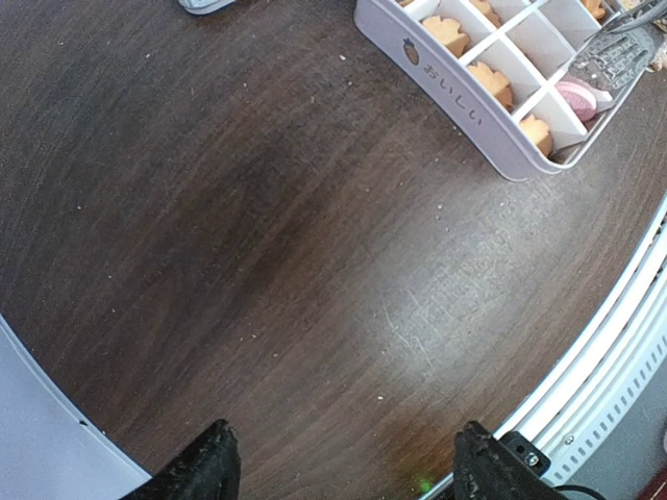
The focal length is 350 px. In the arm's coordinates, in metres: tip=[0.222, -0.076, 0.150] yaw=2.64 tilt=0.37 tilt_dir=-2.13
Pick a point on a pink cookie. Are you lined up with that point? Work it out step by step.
Pink cookie: at (577, 96)
Spot straight below the gripper: (341, 326)
Offset right in the picture ≈ 0.166 m
Offset up in the picture ≈ 0.164 m
Picture right, in the arm's axes = (cos(yaw), sin(yaw)) = (cos(2.64), sin(2.64)) = (-0.877, 0.481)
Picture up, in the arm's axes = (-sin(yaw), cos(yaw)) = (-0.481, -0.877)
Move = offset right × picture right + offset up × picture up = 0.166 × (-0.877, 0.481) + 0.164 × (-0.481, -0.877) = (-0.224, -0.064) m
Goal = tip + move = (0.222, -0.076) + (-0.224, -0.064) = (-0.002, -0.140) m
Distance to move = √((-0.224)² + (-0.064)²) = 0.233 m
Lined up (within 0.02 m)? 0.233 ≥ 0.02, so no
